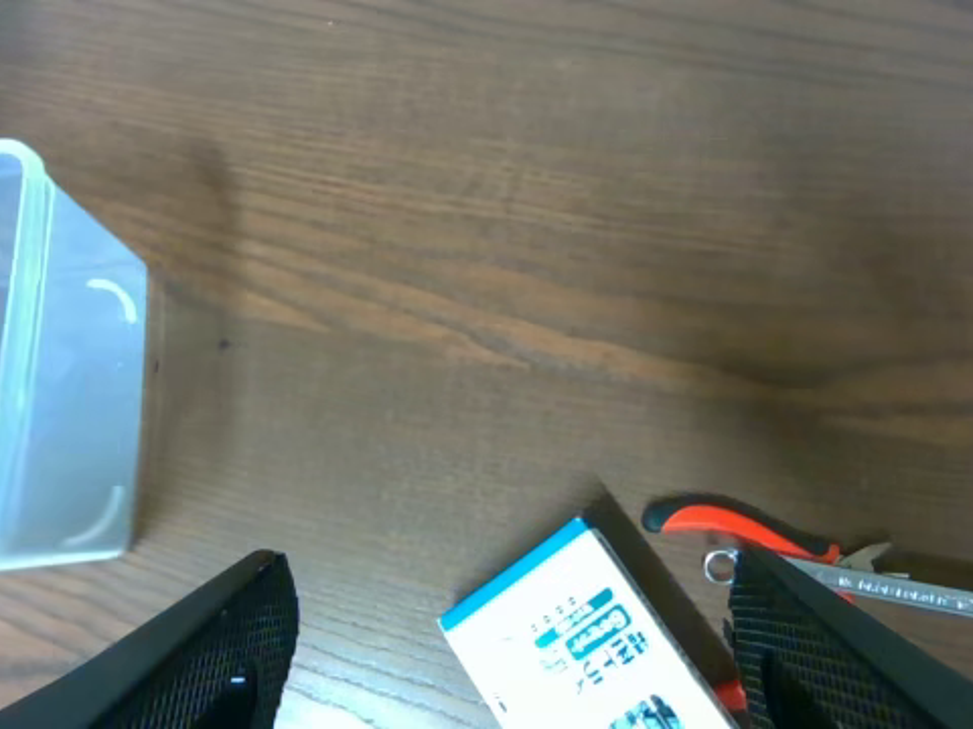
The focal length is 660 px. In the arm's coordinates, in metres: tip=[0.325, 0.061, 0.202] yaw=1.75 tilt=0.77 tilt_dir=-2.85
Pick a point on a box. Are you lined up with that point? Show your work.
Box: at (568, 651)
Spot straight below the gripper: (552, 597)
Error right in the picture: about 0.006 m
Error up in the picture: about -0.020 m
Picture right, in the arm's axes = (cos(yaw), sin(yaw)) = (cos(1.75), sin(1.75)) = (-0.178, 0.984)
Picture up, in the arm's axes = (-sin(yaw), cos(yaw)) = (-0.984, -0.178)
Move = error right * picture right + error up * picture up = 0.006 * (-0.178, 0.984) + (-0.020) * (-0.984, -0.178) = (0.019, 0.009) m
Target = tip + move = (0.325, 0.061) + (0.019, 0.009) = (0.344, 0.070) m
Length of the move = sqrt(0.019^2 + 0.009^2) = 0.021 m
Lined up (within 0.02 m)? 0.021 >= 0.02, so no
